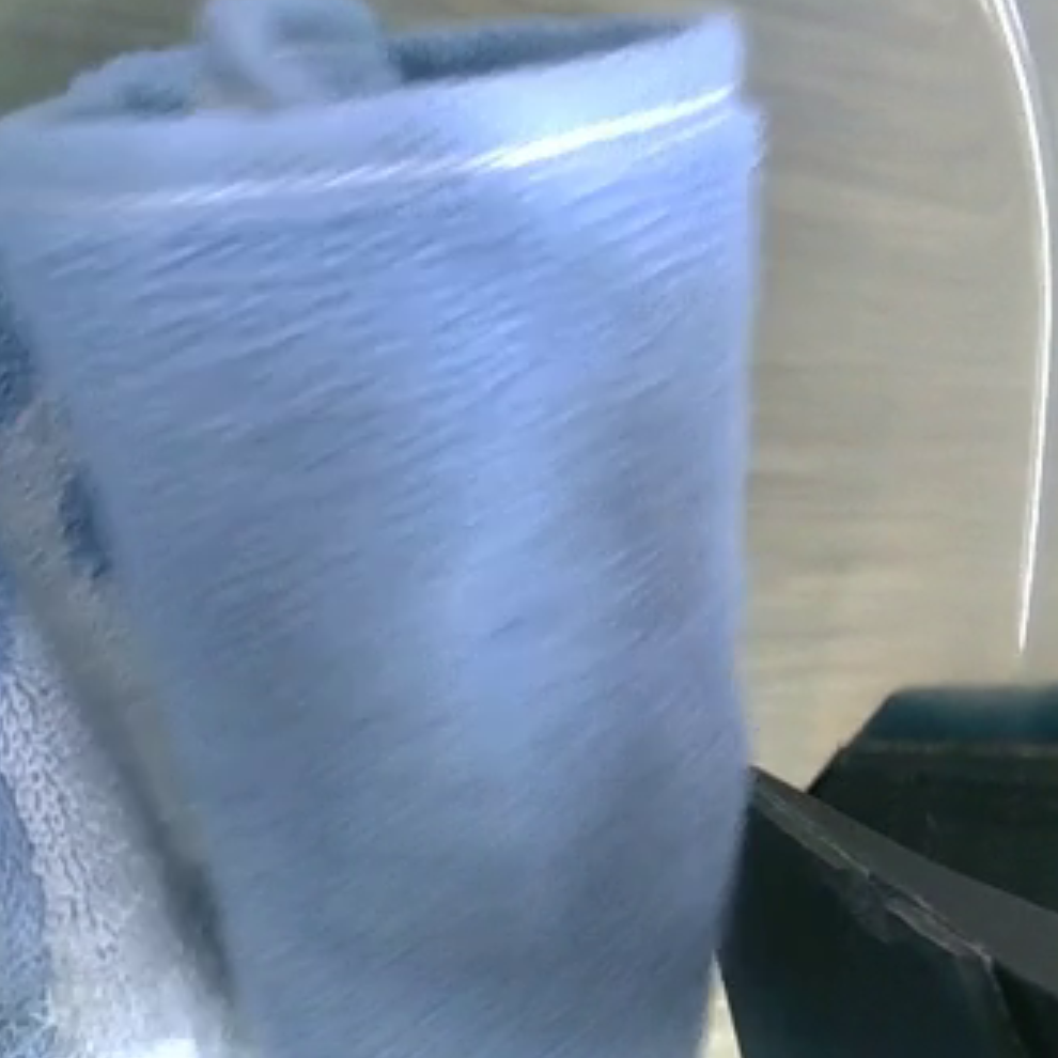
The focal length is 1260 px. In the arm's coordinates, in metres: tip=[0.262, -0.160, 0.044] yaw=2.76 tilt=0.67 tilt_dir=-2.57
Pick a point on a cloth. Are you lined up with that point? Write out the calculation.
Cloth: pixel (306, 476)
Where the gripper would land, going straight down: (349, 789)
Gap right in the image: about -0.014 m
Gap up in the image: about 0.043 m
Image right, in the arm's axes = (cos(yaw), sin(yaw)) = (cos(2.76), sin(2.76)) = (-0.928, 0.372)
Image up, in the arm's axes = (-sin(yaw), cos(yaw)) = (-0.372, -0.928)
Move = gap right * image right + gap up * image up = -0.014 * (-0.928, 0.372) + 0.043 * (-0.372, -0.928) = (-0.003, -0.045) m
Target = tip + move = (0.262, -0.160) + (-0.003, -0.045) = (0.259, -0.205) m
Distance to move = sqrt((-0.003)^2 + (-0.045)^2) = 0.045 m
Lined up (within 0.02 m)? 0.045 >= 0.02, so no
